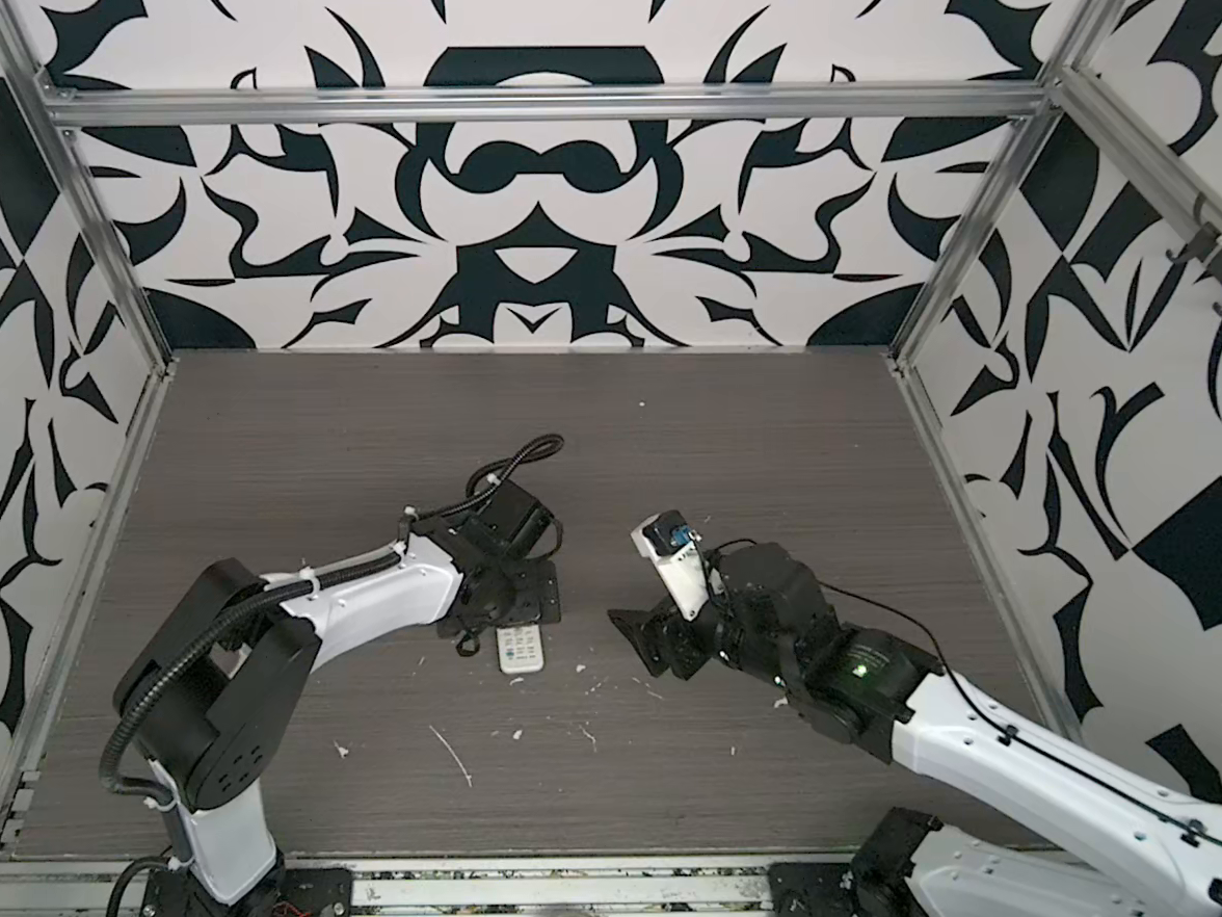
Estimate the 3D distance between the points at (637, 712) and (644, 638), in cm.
21.6
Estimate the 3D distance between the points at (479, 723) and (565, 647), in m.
0.135
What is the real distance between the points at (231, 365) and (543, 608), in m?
0.681
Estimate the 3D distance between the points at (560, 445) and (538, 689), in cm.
29.7
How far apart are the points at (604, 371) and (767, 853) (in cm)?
69.3
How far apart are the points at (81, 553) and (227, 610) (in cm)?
65.6
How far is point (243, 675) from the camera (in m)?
0.471
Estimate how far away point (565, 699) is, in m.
0.892
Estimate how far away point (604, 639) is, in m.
0.932
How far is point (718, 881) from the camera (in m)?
0.778
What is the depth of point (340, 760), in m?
0.851
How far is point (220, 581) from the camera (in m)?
0.503
